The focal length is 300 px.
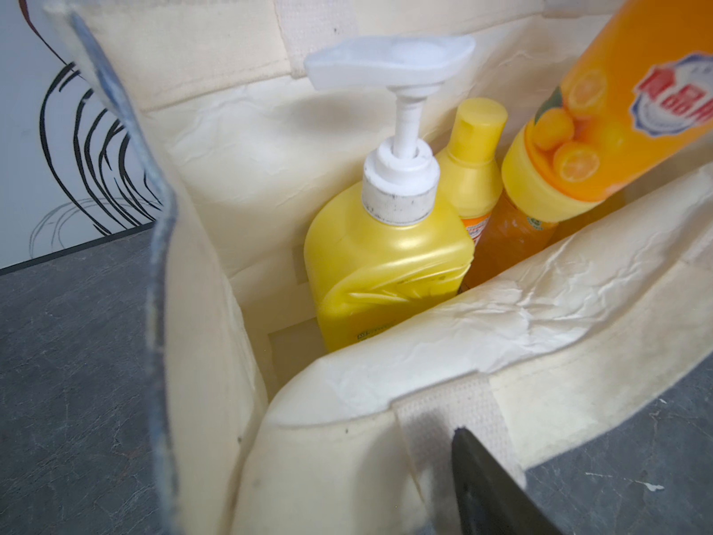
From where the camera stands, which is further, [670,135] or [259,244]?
[259,244]

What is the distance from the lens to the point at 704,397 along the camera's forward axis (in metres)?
0.310

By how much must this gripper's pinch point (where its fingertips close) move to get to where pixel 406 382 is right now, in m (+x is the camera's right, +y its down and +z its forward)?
(0.016, -0.015, 0.006)

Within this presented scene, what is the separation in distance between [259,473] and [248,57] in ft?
0.460

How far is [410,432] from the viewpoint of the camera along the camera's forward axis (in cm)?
9.1

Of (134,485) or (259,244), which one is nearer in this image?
(259,244)

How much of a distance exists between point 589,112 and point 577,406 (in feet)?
0.358

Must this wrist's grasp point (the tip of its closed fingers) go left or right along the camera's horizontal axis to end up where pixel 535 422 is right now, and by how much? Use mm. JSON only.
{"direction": "right", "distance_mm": 60}

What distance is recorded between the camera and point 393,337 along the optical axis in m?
0.112

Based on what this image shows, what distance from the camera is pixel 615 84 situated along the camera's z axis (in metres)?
0.112

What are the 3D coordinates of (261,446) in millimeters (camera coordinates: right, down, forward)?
(-27, 48, 86)

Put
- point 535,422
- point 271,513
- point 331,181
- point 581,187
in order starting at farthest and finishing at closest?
1. point 331,181
2. point 581,187
3. point 535,422
4. point 271,513

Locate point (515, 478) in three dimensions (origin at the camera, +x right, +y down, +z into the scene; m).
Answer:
(0.049, 0.060, 0.090)

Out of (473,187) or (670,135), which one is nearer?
(670,135)

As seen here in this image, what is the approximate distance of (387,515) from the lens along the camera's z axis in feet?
0.266

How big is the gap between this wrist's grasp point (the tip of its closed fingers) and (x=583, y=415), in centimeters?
8.0

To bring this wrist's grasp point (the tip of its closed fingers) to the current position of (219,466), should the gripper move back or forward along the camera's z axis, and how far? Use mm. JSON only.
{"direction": "back", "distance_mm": 27}

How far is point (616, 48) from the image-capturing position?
0.358 feet

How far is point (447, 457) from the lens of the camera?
0.293ft

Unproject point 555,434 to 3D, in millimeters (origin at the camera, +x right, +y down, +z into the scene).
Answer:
(68, 54, 101)

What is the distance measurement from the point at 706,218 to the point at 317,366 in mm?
178

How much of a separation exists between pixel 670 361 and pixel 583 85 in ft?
0.352

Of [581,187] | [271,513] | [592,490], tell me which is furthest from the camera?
[592,490]

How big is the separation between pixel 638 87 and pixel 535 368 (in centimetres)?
10.2

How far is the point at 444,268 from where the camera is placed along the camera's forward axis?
14.9cm

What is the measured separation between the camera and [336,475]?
82mm

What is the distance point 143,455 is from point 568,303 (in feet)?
1.208
